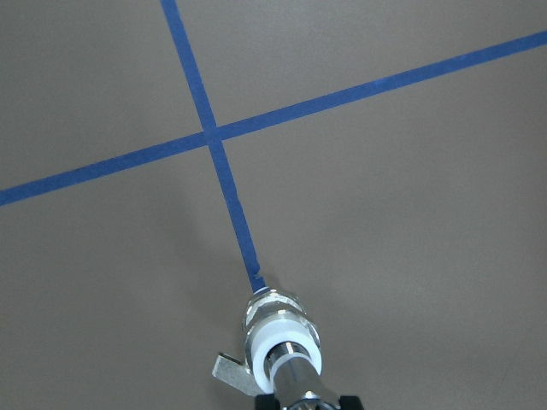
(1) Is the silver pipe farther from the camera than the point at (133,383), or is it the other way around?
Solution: Farther: the point at (133,383)
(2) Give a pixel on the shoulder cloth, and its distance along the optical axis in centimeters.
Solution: I can't see the shoulder cloth here.
